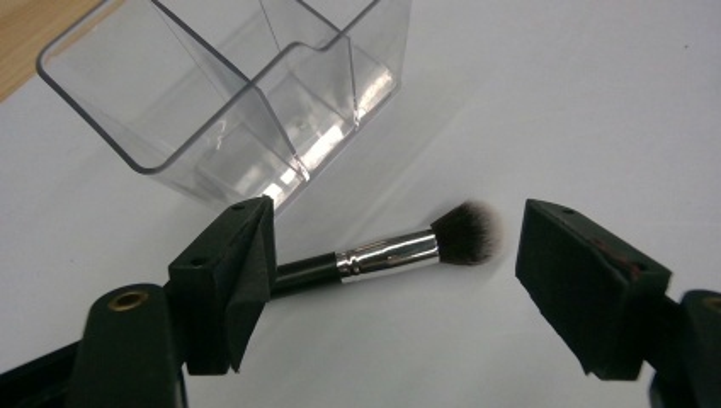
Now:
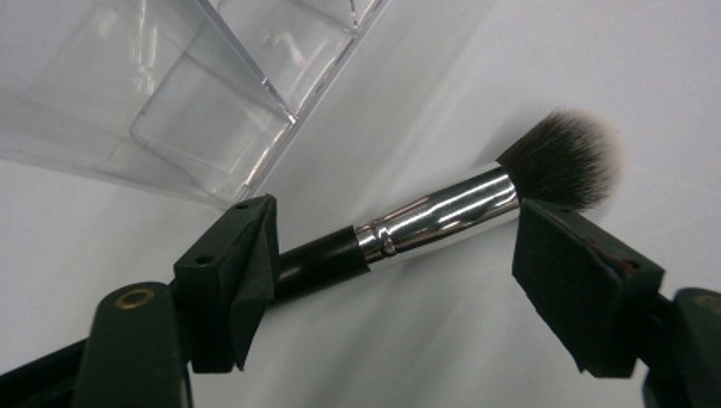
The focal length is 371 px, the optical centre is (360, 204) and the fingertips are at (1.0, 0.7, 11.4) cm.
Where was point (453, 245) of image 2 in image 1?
[397, 274]
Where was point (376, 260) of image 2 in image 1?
[346, 276]
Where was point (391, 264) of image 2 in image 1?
[356, 280]
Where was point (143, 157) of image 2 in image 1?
[202, 185]
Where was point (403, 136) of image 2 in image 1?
[377, 200]
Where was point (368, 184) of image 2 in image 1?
[349, 227]
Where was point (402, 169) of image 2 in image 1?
[373, 221]
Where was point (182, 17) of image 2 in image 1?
[246, 101]
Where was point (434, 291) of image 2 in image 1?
[382, 303]
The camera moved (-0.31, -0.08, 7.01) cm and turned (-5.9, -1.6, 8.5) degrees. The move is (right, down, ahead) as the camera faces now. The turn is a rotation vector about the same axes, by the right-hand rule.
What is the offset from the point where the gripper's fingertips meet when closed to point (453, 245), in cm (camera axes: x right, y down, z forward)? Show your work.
Same point in image 1: (397, 274)
Lens distortion: small
With the camera's turn undone = (397, 274) rotated by (5.9, 1.6, -8.5) degrees = (414, 228)
Shift in x = 414 - 453 = -39 px
Pixels from centre = 414 - 360 = 54 px
Depth = (focal length × move right - pixels from centre × move ahead) / shift = (371 × (-0.31) - 54 × 7.01) / (-39) = (-115.01 - 378.54) / (-39) = -493.55 / (-39) = 12.7 cm
Right of the camera = (x - centre x) × depth / focal length = (453 - 360) × 12.7 / 371 = 3.2 cm
Down from the camera = (y - centre y) × depth / focal length = (245 - 204) × 12.7 / 371 = 1.4 cm
From the fingertips = (right, down, depth) - fingertips = (3.2, 1.4, 12.7) - (1.0, 0.7, 11.4) = (2.2, 0.7, 1.3) cm
If I closed now, would that point be between the fingertips? maybe
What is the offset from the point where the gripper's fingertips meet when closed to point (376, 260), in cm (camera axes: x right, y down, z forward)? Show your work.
Same point in image 1: (346, 276)
Lens distortion: small
With the camera's turn undone = (346, 276) rotated by (5.9, 1.6, -8.5) degrees = (364, 238)
Shift in y = 238 - 260 = -22 px
Pixels from centre = 238 - 204 = 34 px
Depth = (focal length × move down - pixels from centre × move ahead) / shift = (371 × (-0.08) - 34 × 7.01) / (-22) = (-29.68 - 238.34) / (-22) = -268.02 / (-22) = 12.2 cm
Right of the camera = (x - centre x) × depth / focal length = (376 - 360) × 12.2 / 371 = 0.5 cm
Down from the camera = (y - centre y) × depth / focal length = (260 - 204) × 12.2 / 371 = 1.8 cm
From the fingertips = (right, down, depth) - fingertips = (0.5, 1.8, 12.2) - (1.0, 0.7, 11.4) = (-0.5, 1.1, 0.8) cm
If I closed now, would that point be between the fingertips? maybe
